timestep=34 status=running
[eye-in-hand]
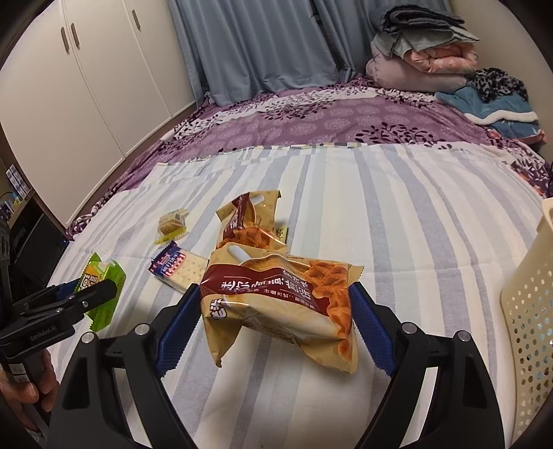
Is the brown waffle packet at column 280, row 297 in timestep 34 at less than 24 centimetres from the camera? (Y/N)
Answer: Y.
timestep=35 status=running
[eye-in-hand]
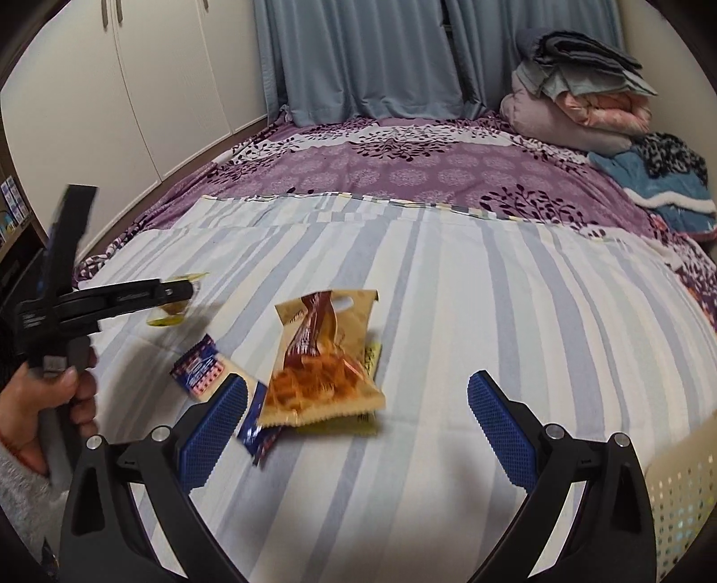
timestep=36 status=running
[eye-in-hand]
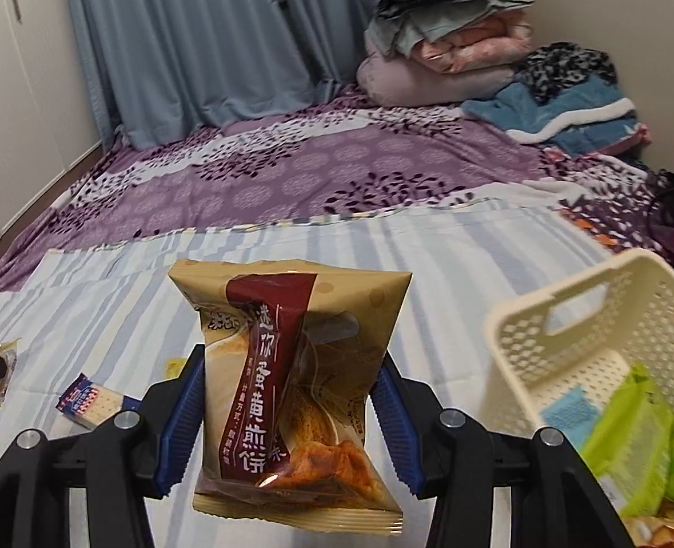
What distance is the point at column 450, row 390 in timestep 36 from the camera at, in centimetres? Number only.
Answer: 26.8
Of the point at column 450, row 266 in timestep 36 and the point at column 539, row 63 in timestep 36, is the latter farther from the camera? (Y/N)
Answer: Y.
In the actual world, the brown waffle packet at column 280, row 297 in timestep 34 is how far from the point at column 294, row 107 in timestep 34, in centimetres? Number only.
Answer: 94.3
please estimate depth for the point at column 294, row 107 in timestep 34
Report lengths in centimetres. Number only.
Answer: 84.3
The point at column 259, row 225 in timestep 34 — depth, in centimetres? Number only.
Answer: 20.6
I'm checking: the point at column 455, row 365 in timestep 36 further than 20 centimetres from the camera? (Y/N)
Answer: Y.
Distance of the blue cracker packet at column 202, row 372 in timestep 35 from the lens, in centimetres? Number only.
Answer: 19.2
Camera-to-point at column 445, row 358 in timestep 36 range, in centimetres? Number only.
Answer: 29.5
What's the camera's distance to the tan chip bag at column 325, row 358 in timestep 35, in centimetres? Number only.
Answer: 15.5
